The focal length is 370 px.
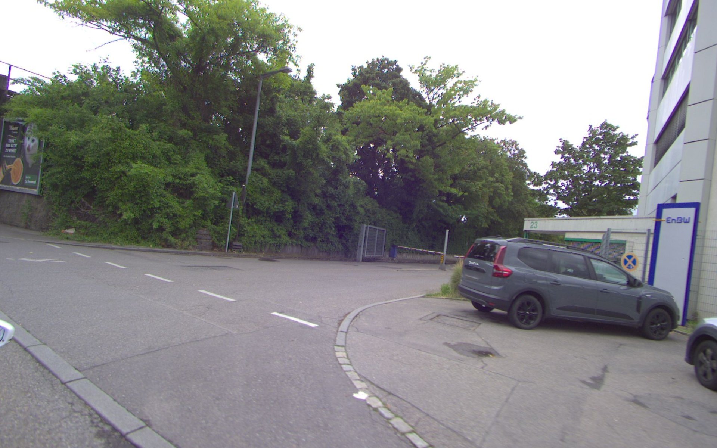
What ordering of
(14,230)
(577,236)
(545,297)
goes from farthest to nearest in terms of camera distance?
(577,236) > (14,230) > (545,297)

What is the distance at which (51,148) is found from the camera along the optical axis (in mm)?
12577

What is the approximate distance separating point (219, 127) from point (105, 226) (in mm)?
6124

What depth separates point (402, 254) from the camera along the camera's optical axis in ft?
103

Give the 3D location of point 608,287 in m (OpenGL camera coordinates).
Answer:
(4.83, -0.99, -7.16)

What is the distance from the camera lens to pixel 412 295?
32.5 feet

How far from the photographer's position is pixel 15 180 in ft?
47.5

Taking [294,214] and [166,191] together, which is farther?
[294,214]

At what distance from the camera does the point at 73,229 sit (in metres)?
13.4

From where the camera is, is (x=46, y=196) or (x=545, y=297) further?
(x=46, y=196)

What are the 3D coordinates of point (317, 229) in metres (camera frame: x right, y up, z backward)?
(-2.40, 0.28, -20.99)

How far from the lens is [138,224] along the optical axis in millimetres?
13834

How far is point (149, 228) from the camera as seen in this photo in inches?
557

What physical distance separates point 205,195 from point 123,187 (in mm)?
2803

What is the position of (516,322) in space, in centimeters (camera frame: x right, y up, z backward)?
(290, -157, -684)

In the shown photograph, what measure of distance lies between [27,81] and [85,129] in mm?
4142

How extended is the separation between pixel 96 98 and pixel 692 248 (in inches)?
768

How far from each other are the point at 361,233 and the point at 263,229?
7654 mm

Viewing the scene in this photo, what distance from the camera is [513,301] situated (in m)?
6.83

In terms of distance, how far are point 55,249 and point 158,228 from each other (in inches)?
155

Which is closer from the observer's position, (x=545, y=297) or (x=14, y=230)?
(x=545, y=297)

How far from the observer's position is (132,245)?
13.2 meters

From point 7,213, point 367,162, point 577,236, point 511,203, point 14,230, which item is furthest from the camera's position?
point 511,203
